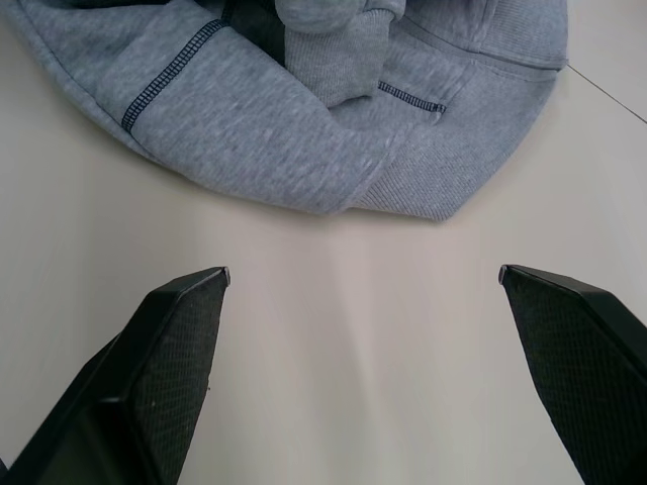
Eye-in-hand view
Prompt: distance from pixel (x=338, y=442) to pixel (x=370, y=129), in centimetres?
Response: 14.3

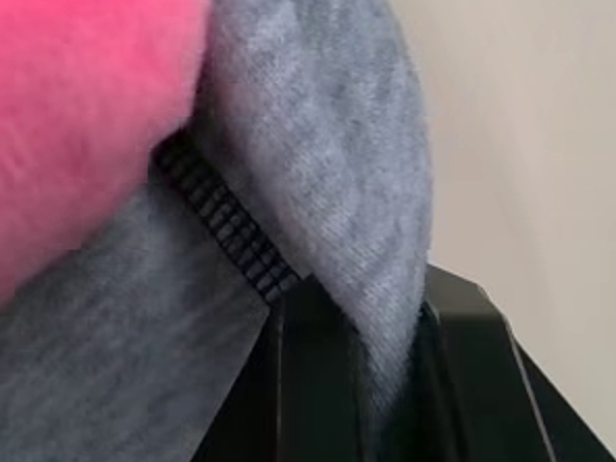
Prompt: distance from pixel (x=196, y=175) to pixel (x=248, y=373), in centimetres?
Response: 2.5

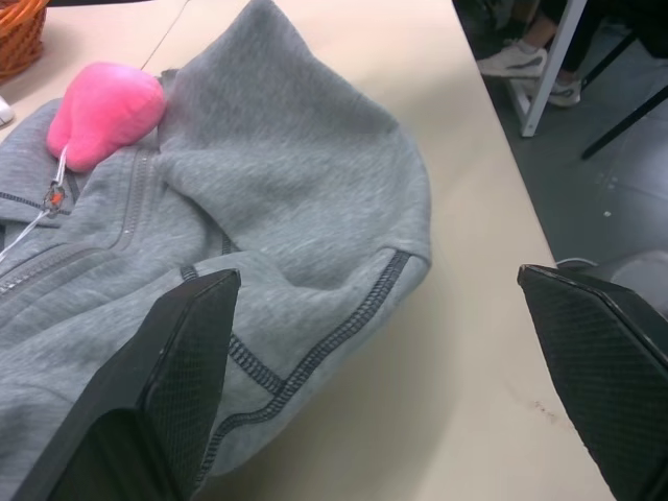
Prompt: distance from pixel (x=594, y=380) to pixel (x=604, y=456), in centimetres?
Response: 1.3

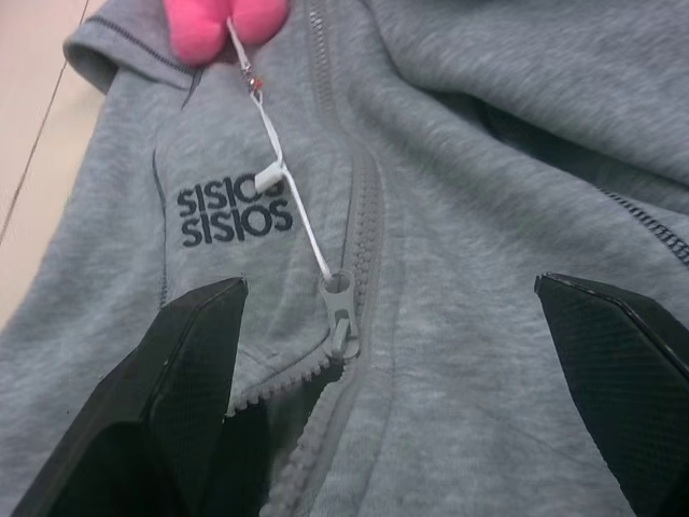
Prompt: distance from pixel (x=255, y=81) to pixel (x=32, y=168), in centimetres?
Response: 15.1

